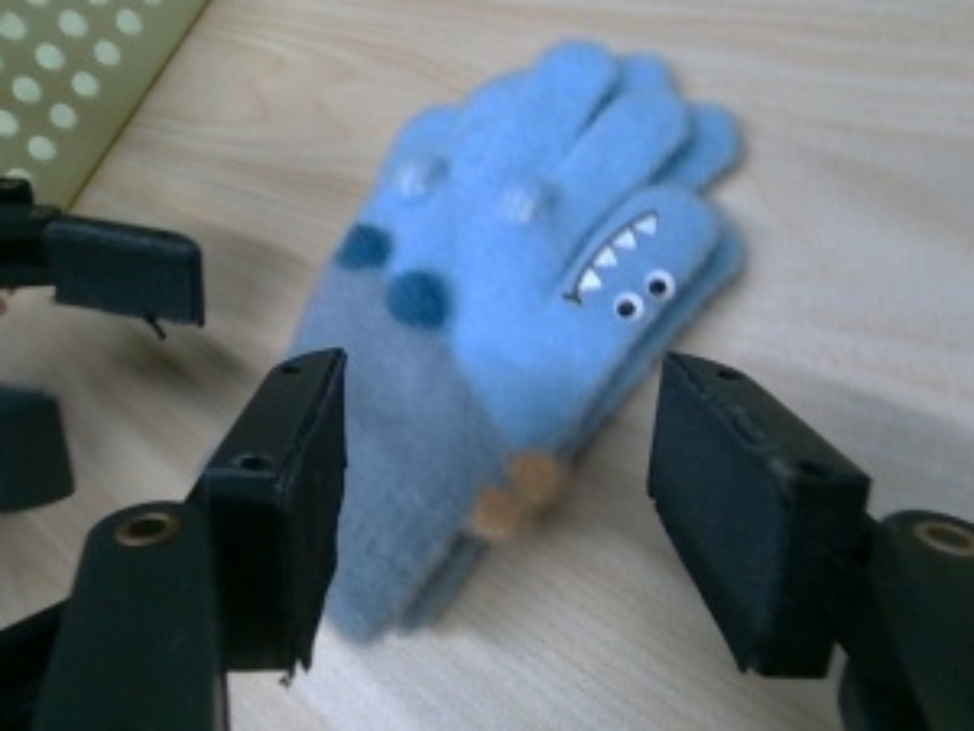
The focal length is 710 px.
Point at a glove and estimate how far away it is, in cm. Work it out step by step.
Location: (540, 248)
Endpoints: (353, 227), (598, 425)
Apparent span = sqrt((598 - 353)**2 + (425 - 227)**2) = 315 px
Physical span ~ 7.0 cm
Depth = focal length * physical span / apparent span = 710 * 7.0 / 315 = 15.8 cm
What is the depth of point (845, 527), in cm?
6.9
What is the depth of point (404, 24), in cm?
22.7
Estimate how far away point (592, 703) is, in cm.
12.6
